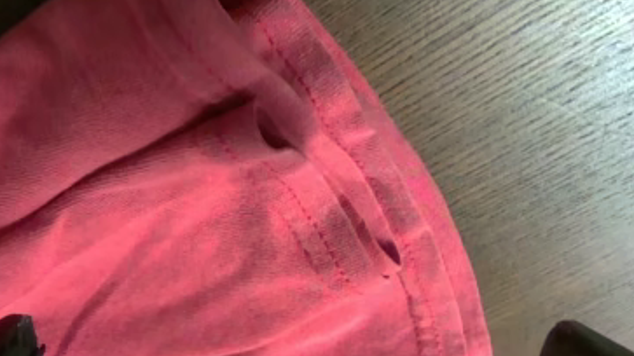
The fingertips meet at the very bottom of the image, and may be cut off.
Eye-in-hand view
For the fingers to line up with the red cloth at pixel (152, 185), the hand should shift 3.3 centimetres to the left.
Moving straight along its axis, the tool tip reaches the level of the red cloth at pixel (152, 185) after 4.9 centimetres.
